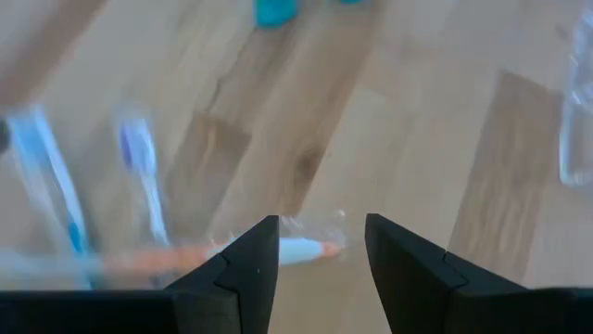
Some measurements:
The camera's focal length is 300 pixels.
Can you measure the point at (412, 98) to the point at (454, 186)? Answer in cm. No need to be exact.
6 cm

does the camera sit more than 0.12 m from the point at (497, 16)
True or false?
True

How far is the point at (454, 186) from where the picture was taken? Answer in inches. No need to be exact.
7 in

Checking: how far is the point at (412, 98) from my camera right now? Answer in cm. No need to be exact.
20 cm

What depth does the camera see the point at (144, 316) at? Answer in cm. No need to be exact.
3 cm

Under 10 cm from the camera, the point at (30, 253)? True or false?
False

